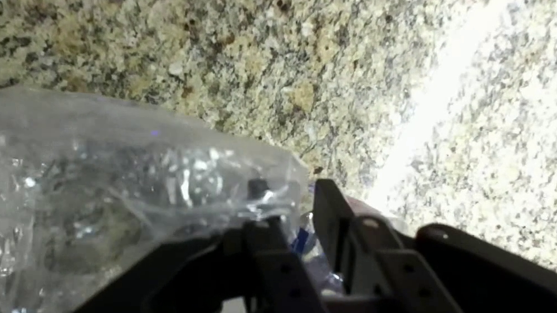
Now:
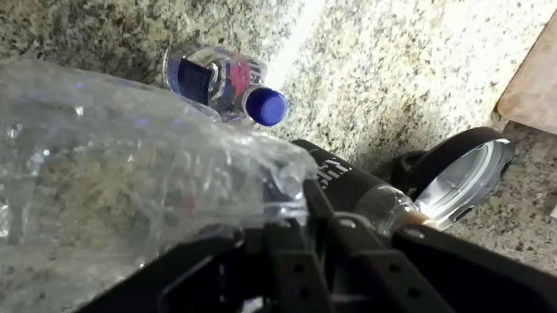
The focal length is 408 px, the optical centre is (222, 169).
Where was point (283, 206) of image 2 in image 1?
moved
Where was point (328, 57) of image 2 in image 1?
[477, 196]
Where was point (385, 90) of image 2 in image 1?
out of view
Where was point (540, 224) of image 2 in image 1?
out of view
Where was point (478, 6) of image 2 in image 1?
out of view
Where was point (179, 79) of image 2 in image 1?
hidden
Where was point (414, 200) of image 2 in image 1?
out of view
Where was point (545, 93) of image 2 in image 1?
out of view
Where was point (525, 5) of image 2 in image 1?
out of view
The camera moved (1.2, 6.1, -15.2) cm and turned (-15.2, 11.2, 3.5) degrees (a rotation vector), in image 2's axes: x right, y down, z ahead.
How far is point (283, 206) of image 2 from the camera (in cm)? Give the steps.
Match in image 1: it moved, so can't triangulate
Estimated depth: about 14.6 cm
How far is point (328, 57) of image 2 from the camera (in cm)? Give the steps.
Match in image 1: (477, 196)
Lens distortion: small
Without the rotation = (477, 196) rotated by (15.2, -11.2, -3.5) degrees = (379, 77)
Parallax in x = 379 - 328 = 51 px
Pixels from centre = 379 - 222 = 157 px
Depth = (focal length * move right - pixels from centre * move ahead) / parallax = (408 * 1.2 - 157 * (-15.2)) / 51 = (489.6 - (-2386.4)) / 51 = 2876 / 51 = 56.4 cm
